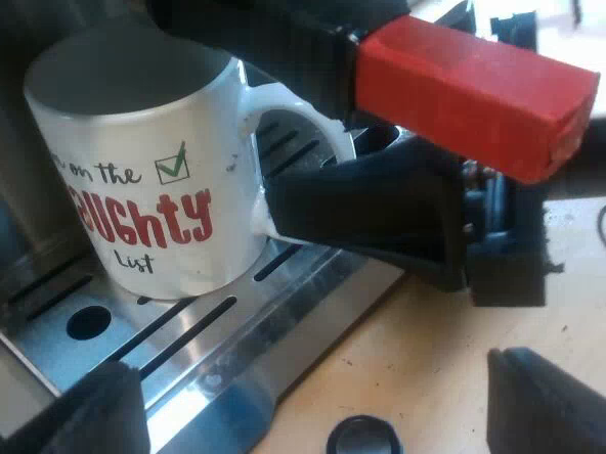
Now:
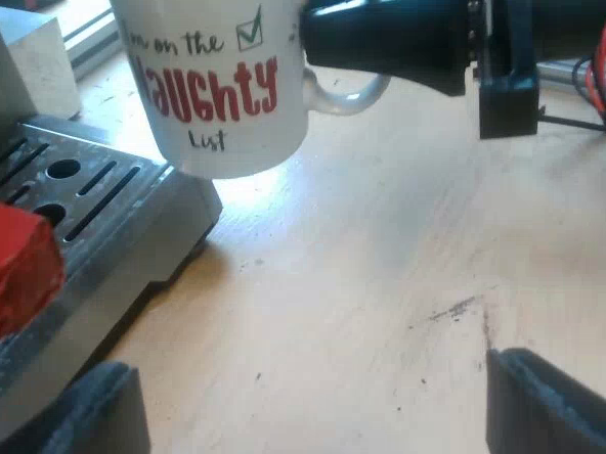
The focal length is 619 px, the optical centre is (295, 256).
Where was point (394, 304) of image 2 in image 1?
out of view
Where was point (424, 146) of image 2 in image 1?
out of view
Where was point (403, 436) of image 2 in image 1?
out of view
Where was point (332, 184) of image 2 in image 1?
out of view
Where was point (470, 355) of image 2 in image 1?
out of view
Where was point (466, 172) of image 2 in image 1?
out of view
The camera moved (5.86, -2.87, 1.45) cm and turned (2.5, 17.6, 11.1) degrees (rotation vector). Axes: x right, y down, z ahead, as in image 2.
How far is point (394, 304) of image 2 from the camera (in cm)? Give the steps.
In image 1: out of view, so can't triangulate
Depth ≈ 35.1 cm
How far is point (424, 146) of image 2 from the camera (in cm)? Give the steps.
In image 1: out of view, so can't triangulate
Depth ≈ 46.0 cm
